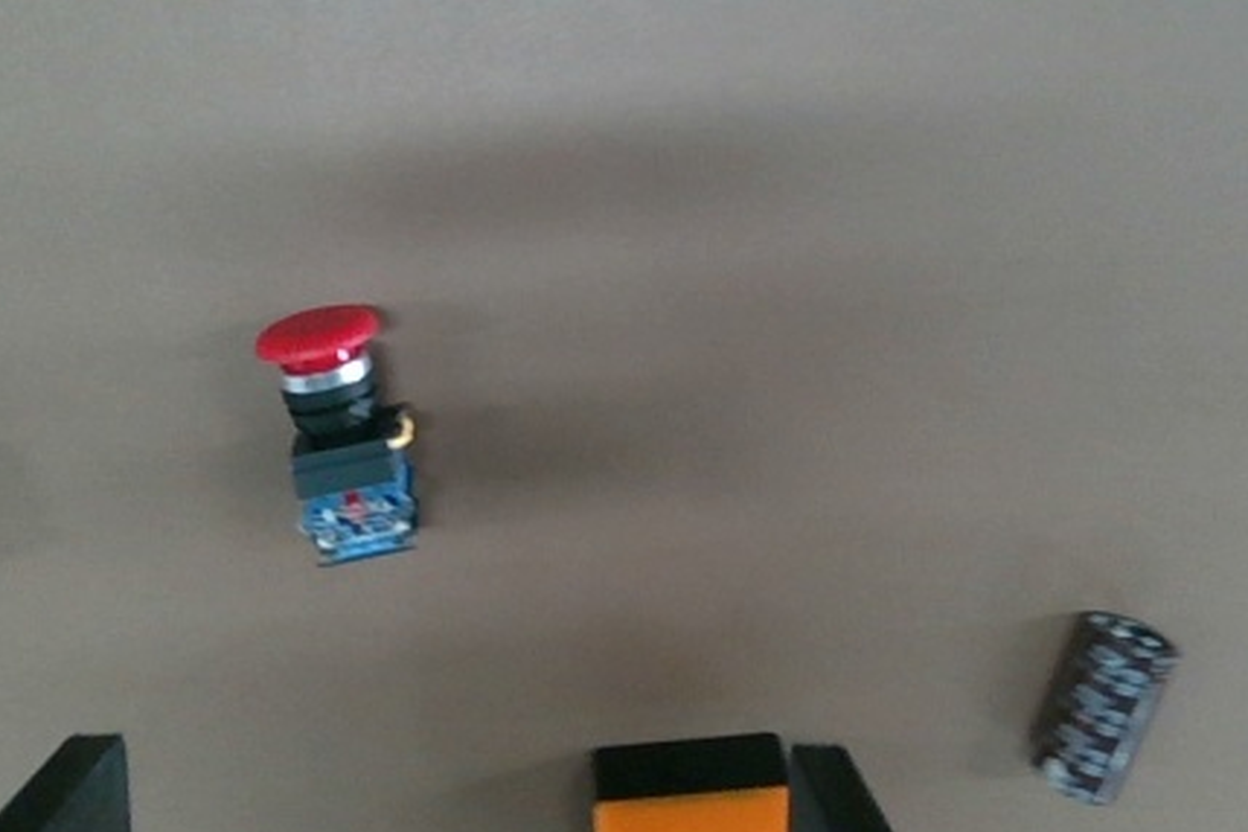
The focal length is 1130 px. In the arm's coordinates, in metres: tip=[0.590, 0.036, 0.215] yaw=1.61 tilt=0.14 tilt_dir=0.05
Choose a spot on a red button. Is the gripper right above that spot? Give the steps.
Red button: at (312, 341)
Spot straight below the gripper: (501, 375)
Gap right in the picture ≈ -0.057 m
Gap up in the picture ≈ 0.018 m
Picture right, in the arm's axes = (cos(yaw), sin(yaw)) = (cos(1.61), sin(1.61)) = (-0.039, 0.999)
Picture up, in the arm's axes = (-sin(yaw), cos(yaw)) = (-0.999, -0.039)
Move = gap right * picture right + gap up * picture up = -0.057 * (-0.039, 0.999) + 0.018 * (-0.999, -0.039) = (-0.016, -0.058) m
Goal = tip + move = (0.590, 0.036) + (-0.016, -0.058) = (0.574, -0.022) m
Distance to move = sqrt((-0.016)^2 + (-0.058)^2) = 0.060 m
Lined up (within 0.02 m)? 0.060 >= 0.02, so no
